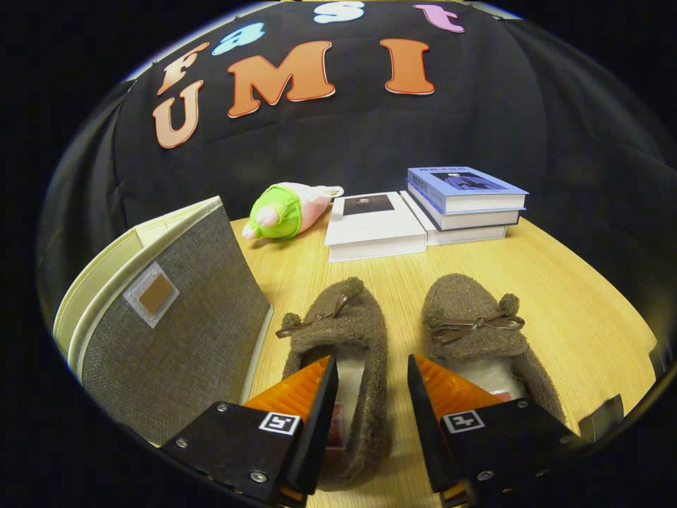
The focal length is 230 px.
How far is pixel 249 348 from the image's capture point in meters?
0.210

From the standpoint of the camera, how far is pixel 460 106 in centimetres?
51.8

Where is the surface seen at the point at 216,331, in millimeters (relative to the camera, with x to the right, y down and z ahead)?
(-104, 71, 163)

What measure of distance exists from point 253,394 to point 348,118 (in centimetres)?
75.3

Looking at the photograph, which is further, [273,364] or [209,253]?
[273,364]

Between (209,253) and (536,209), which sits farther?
(536,209)

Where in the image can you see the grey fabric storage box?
(177, 331)

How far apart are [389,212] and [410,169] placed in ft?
0.498

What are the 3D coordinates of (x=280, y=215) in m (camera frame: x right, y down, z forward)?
(-0.104, -0.078, 0.396)

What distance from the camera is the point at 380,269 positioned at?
0.340 m

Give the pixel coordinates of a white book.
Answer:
[374, 225]

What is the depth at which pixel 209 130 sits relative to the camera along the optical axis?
59.5 centimetres

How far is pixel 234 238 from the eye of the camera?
21.7 centimetres

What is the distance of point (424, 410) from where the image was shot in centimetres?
7.3

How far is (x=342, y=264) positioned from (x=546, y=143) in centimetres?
82.9

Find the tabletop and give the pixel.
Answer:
(578, 303)

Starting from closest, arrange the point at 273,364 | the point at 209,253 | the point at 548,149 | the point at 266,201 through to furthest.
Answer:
1. the point at 209,253
2. the point at 273,364
3. the point at 266,201
4. the point at 548,149

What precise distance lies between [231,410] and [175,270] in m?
0.108

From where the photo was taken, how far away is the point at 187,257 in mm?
142

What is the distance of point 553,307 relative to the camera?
0.593 feet
